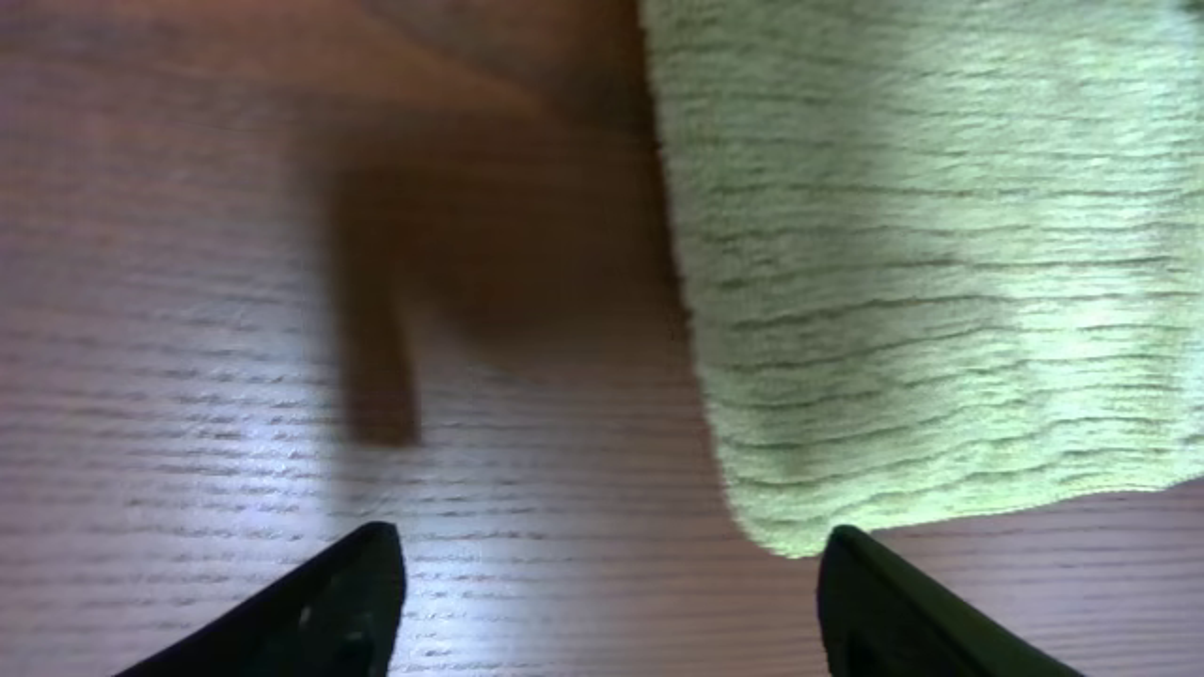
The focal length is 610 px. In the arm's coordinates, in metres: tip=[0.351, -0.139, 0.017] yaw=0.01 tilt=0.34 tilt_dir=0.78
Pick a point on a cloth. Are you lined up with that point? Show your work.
Cloth: at (934, 151)
Going straight down, the gripper lands at: (567, 479)
Offset right in the image ≈ 0.075 m
Offset up in the image ≈ 0.064 m
Image right, in the arm's axes = (cos(yaw), sin(yaw)) = (cos(0.01), sin(0.01)) = (1.000, 0.010)
Image up, in the arm's axes = (-sin(yaw), cos(yaw)) = (-0.010, 1.000)
Move = offset right × image right + offset up × image up = 0.075 × (1.000, 0.010) + 0.064 × (-0.010, 1.000) = (0.074, 0.065) m
New position = tip + move = (0.351, -0.139) + (0.074, 0.065) = (0.425, -0.074) m
Length of the move = √(0.074² + 0.065²) = 0.098 m
Lined up (within 0.02 m)? 0.098 ≥ 0.02, so no
